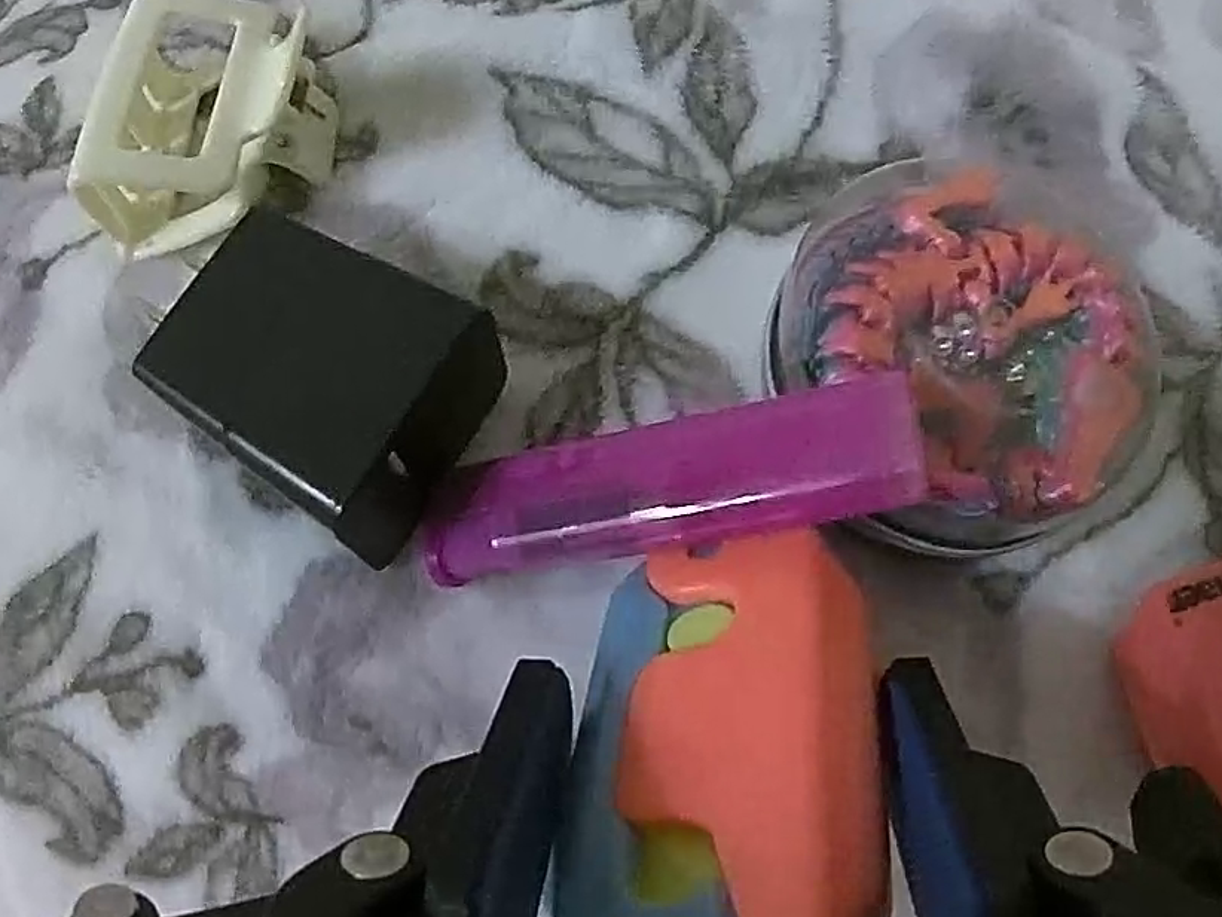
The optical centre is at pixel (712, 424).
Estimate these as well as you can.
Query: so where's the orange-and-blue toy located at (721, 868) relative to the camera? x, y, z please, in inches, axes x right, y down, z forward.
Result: (0.0, 1.9, 3.8)
